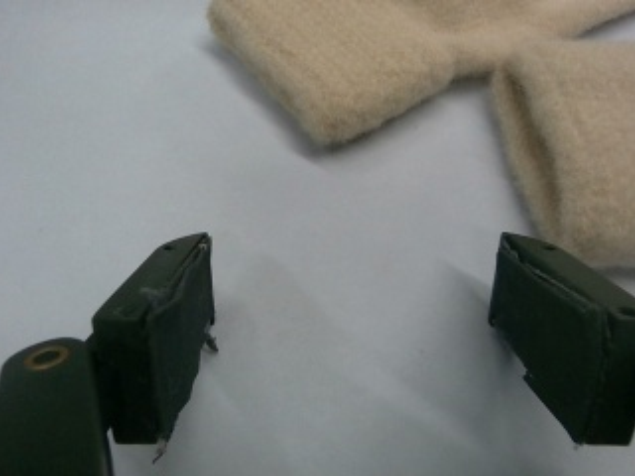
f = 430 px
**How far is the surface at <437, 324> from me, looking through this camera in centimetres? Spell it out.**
eleven centimetres

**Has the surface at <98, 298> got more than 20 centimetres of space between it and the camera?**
no

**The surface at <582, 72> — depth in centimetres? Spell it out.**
twelve centimetres

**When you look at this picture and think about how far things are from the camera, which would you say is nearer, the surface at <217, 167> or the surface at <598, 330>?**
the surface at <598, 330>

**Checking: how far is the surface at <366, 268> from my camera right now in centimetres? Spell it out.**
eleven centimetres

